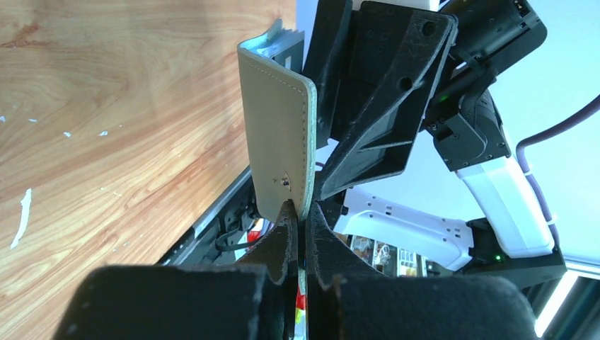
**Which one's nearer, point [41, 120] or point [400, 254]?**
Point [41, 120].

**Depth of point [178, 252] from the viewer (centimeters)?**
33.0cm.

**i need the depth for point [499, 156]
(in centimeters)**
29.6cm.

**Distance of point [159, 67] from the lens (centimeters)?**
26.1cm.

**Is point [536, 292] less than 200cm from the camera?**
No.

**i need the depth for point [303, 202]
(in centimeters)**
13.0cm.

**Any idea how far point [41, 120] is from point [400, 254] (centimeters)?**
538.5cm.

